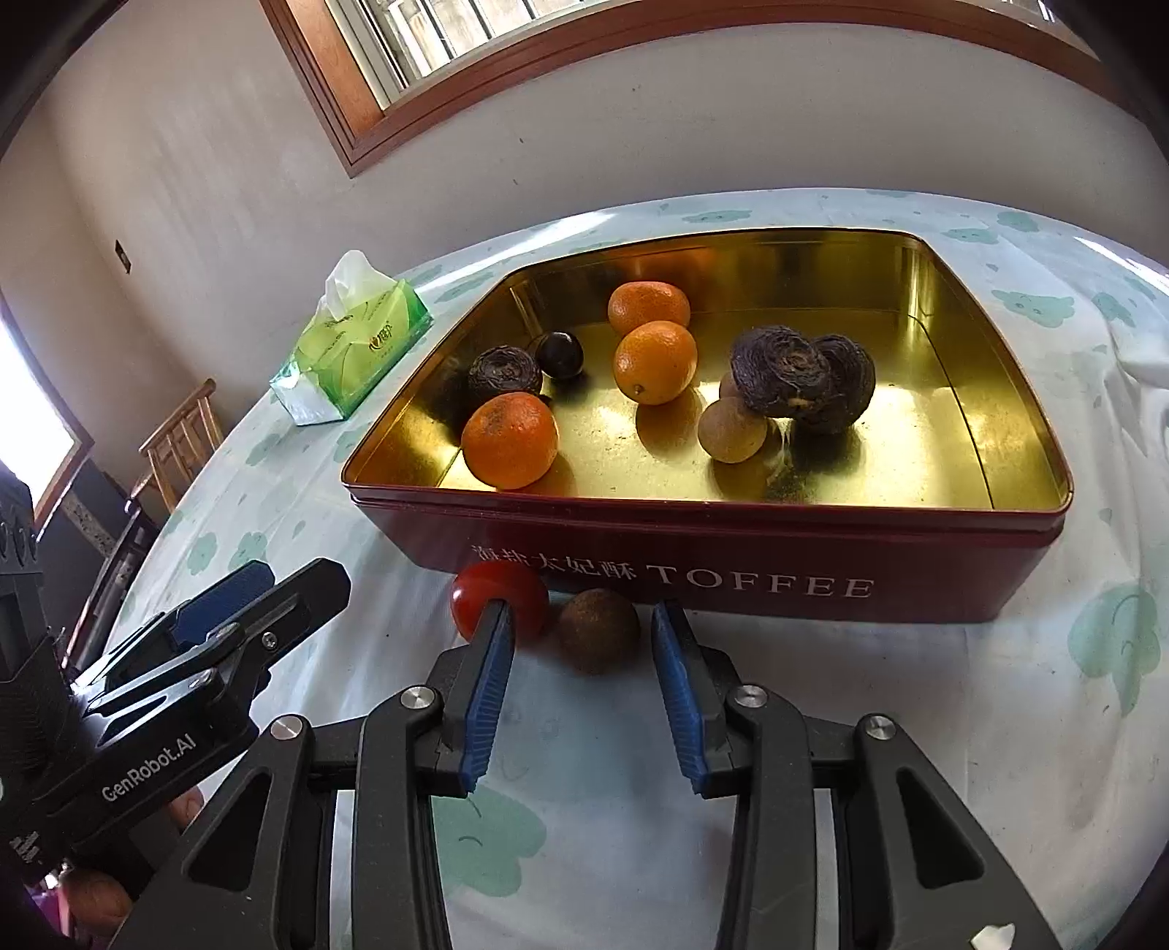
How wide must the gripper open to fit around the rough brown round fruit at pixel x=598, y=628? about 0.024m
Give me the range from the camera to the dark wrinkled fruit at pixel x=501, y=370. about 0.215m
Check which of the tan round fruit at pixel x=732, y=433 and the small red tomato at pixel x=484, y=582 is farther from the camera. the tan round fruit
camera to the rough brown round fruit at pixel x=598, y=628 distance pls about 0.117m
